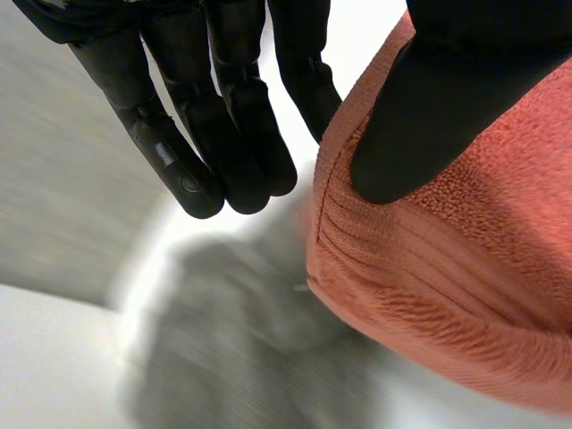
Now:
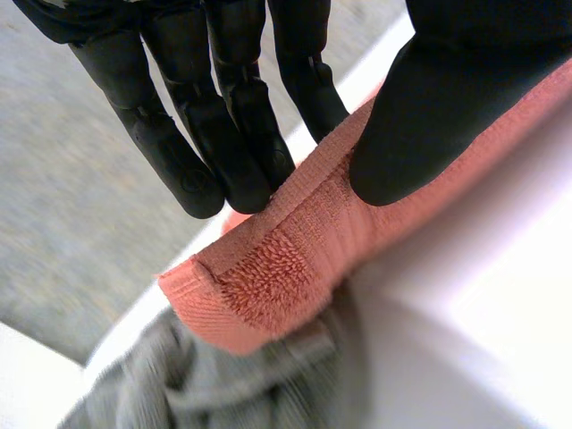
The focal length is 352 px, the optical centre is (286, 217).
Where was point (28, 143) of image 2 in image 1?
out of view
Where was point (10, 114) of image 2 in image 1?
out of view
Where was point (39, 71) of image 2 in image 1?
out of view
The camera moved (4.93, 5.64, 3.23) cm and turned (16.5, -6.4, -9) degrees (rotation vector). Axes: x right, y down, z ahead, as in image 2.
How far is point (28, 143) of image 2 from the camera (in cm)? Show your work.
In image 1: out of view, so can't triangulate
Depth: about 48.6 cm
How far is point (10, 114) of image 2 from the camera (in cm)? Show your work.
In image 1: out of view, so can't triangulate
Depth: about 47.3 cm
